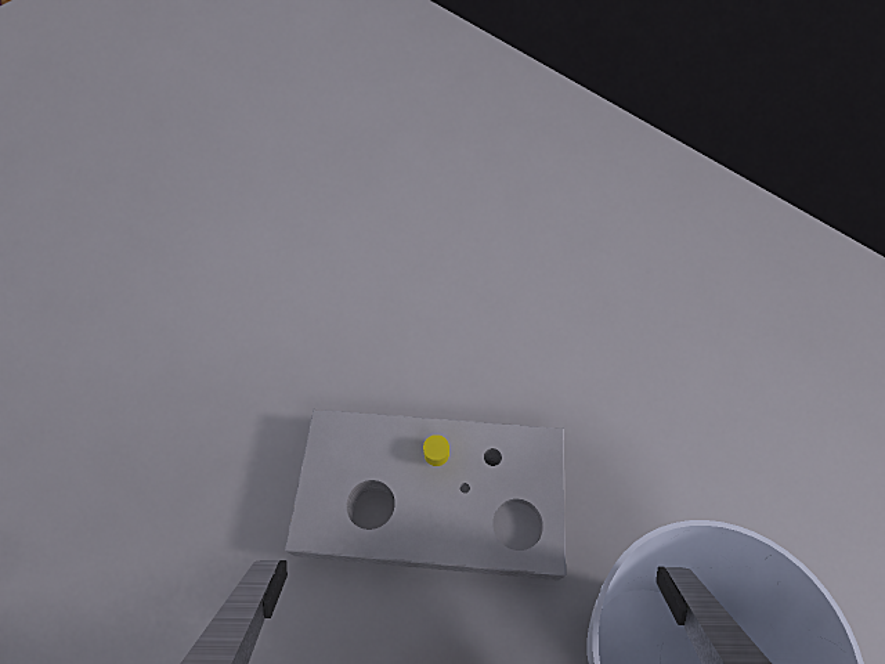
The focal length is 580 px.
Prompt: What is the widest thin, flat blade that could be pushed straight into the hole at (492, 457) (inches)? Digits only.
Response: 0.3

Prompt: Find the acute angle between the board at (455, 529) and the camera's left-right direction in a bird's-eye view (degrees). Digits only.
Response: 5

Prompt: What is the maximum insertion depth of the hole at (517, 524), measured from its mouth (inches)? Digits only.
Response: 0.3

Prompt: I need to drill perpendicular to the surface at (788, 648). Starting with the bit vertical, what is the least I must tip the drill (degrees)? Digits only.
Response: 80

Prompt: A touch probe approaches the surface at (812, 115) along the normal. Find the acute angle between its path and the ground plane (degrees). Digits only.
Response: 0

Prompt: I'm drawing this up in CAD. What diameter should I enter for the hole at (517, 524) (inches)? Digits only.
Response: 0.8

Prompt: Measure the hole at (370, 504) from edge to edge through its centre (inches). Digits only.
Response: 0.8

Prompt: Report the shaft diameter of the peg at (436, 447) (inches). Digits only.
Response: 0.4

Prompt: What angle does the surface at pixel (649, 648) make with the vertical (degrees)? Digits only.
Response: 90

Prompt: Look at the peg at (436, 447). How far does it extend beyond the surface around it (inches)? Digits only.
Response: 0.4

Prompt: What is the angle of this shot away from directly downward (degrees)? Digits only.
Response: 28

